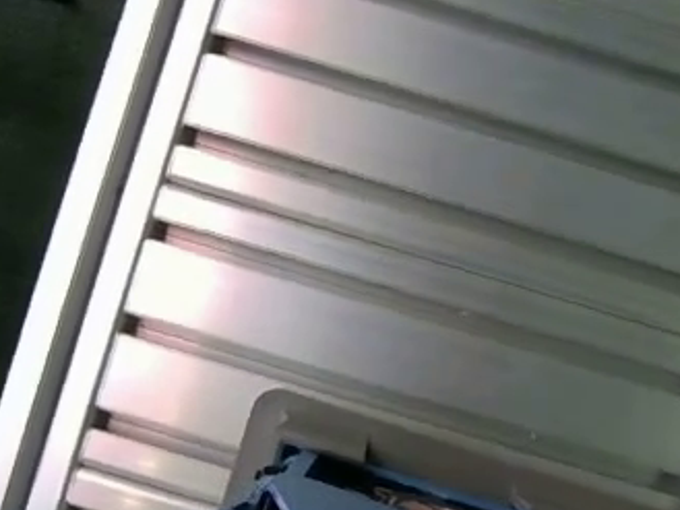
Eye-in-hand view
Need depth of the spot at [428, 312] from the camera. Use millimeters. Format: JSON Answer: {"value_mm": 329}
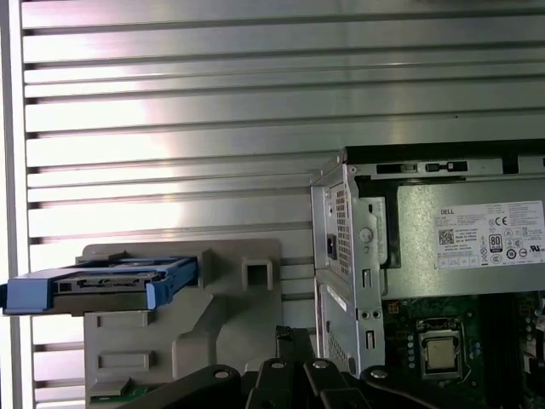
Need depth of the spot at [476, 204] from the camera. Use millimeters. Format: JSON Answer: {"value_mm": 226}
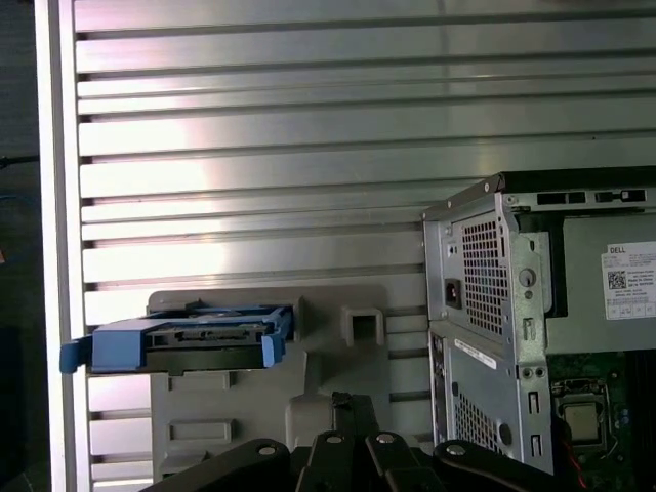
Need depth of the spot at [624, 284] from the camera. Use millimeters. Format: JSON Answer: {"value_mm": 226}
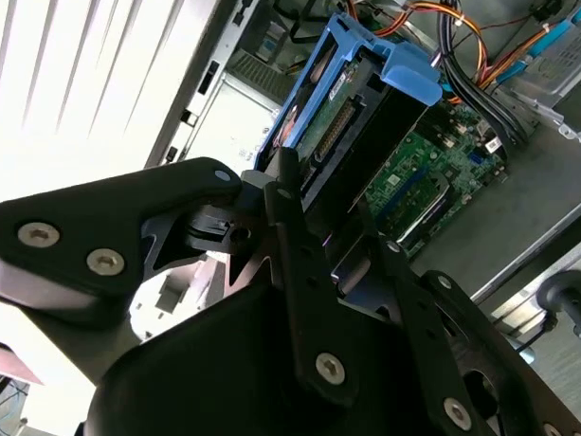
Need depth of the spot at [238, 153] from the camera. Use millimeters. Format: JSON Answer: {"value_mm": 318}
